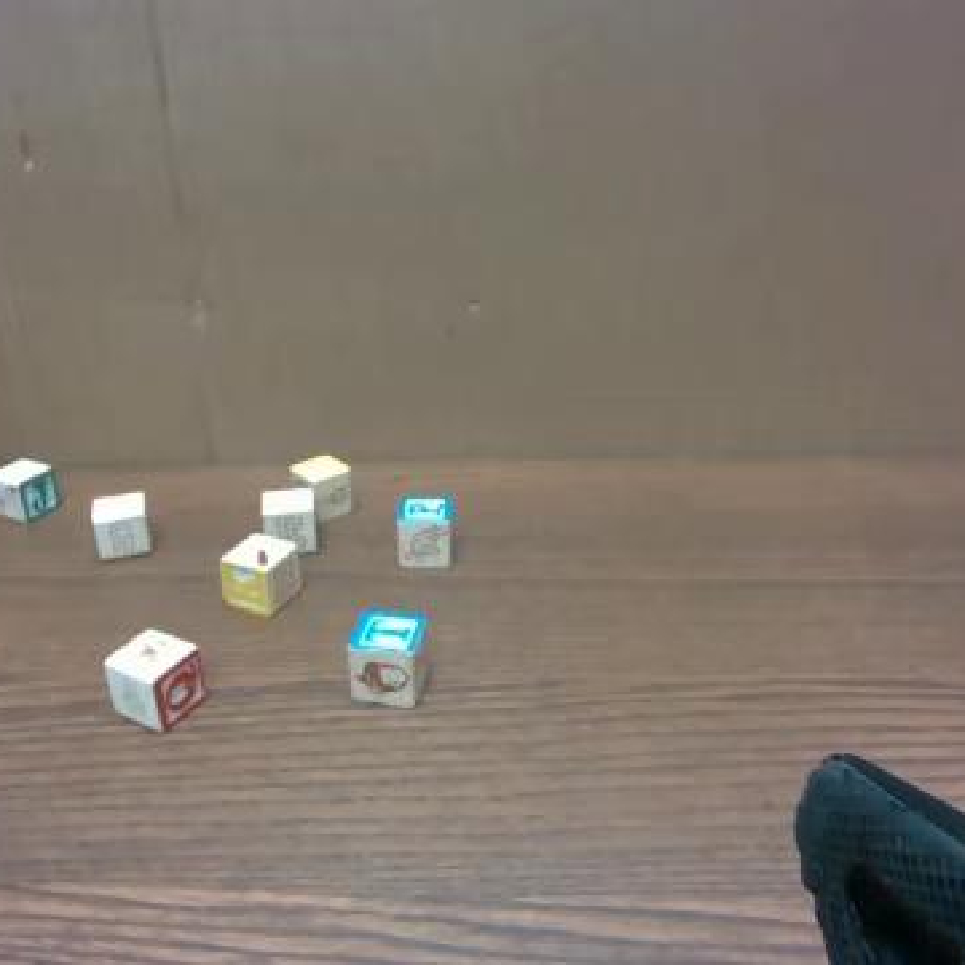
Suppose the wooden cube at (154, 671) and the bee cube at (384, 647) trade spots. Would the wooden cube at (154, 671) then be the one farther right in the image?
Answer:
yes
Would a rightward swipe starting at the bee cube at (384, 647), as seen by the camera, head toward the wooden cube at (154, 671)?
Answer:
no
